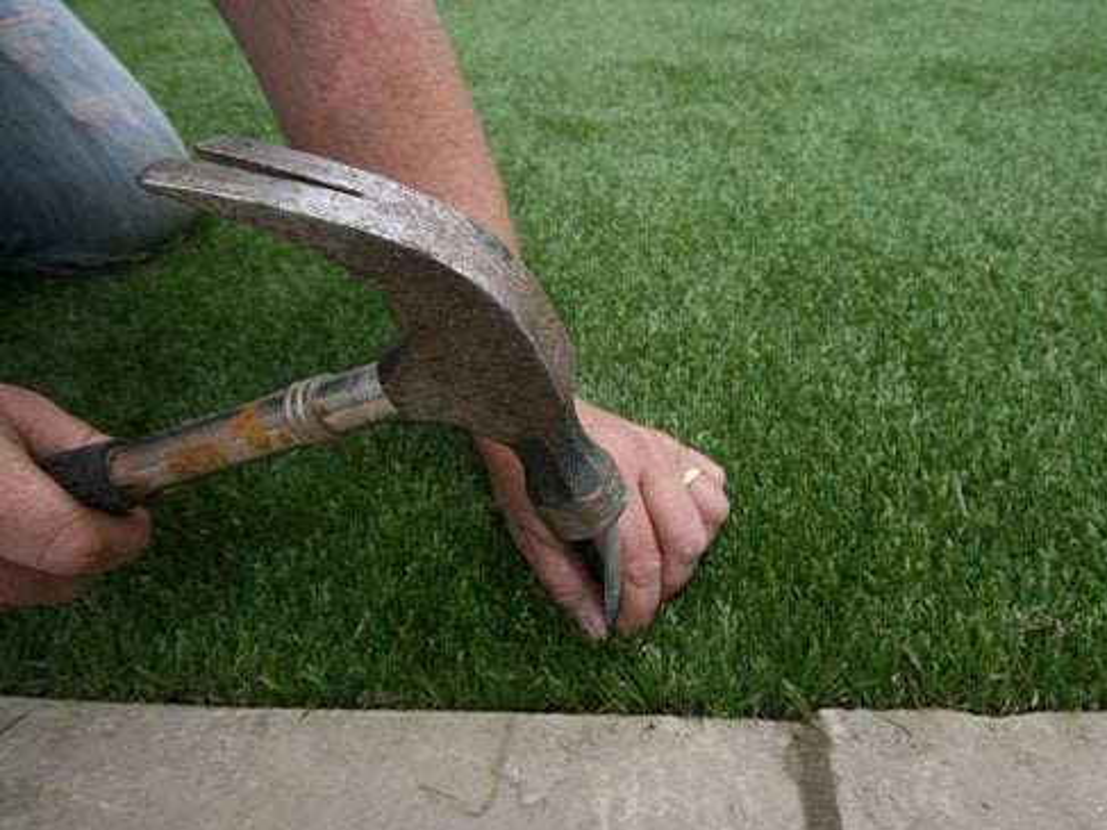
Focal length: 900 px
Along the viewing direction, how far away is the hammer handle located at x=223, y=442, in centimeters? I'd say 24.8 cm.
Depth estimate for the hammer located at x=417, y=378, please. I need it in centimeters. Roughly 22.4 cm.
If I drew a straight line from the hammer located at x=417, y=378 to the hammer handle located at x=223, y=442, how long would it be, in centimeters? Around 6.6 cm.
